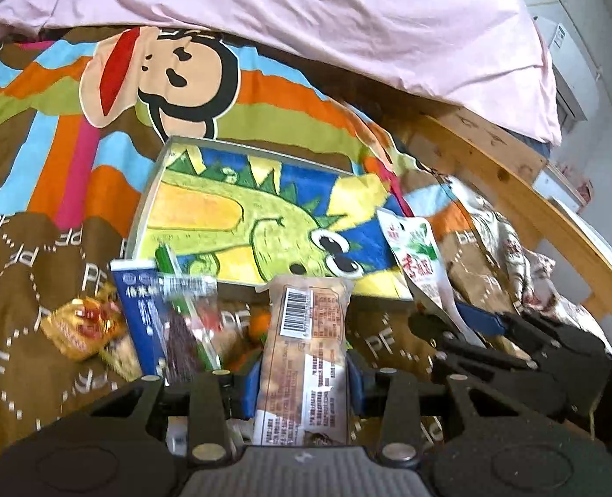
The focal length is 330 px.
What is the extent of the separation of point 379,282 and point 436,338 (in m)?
0.199

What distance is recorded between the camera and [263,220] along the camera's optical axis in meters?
0.411

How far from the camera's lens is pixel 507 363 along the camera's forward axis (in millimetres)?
153

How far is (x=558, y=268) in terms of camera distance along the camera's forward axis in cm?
43.7

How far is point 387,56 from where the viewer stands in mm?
624

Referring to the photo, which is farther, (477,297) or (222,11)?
(222,11)

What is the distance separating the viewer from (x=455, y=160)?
665 millimetres

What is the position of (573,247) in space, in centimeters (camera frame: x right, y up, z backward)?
(45.8, 1.5, -41.6)

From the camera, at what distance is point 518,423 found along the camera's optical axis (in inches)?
2.23

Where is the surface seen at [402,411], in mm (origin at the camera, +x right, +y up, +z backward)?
(25, -41, -72)

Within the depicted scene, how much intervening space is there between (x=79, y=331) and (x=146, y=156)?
27.2 centimetres

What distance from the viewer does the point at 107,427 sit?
0.057m

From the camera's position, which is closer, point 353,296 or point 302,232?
point 353,296

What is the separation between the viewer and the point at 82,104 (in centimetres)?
35.9

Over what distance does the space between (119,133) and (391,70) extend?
58.3cm

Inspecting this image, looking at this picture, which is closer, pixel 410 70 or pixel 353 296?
pixel 353 296

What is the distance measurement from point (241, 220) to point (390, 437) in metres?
0.360
